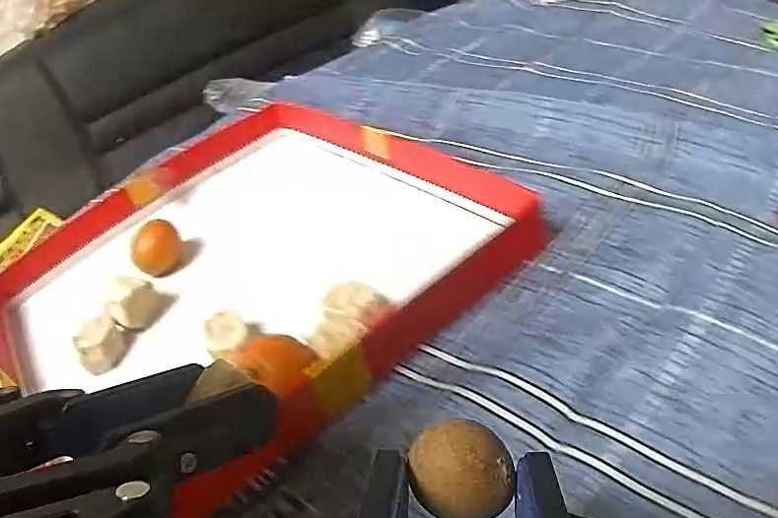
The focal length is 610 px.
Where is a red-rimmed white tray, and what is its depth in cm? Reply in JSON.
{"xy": [293, 202], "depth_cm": 36.1}
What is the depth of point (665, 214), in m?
0.299
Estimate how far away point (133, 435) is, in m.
0.129
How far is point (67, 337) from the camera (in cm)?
30.6
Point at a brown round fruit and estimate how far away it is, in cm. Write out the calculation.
Pixel: (462, 474)
Opposite edges: (409, 472), (513, 472)
Apparent size = 513 - 409 = 104 px
Physical size ~ 2.0 cm
Distance = focal length * physical size / apparent size = 610 * 2.0 / 104 = 11.7 cm
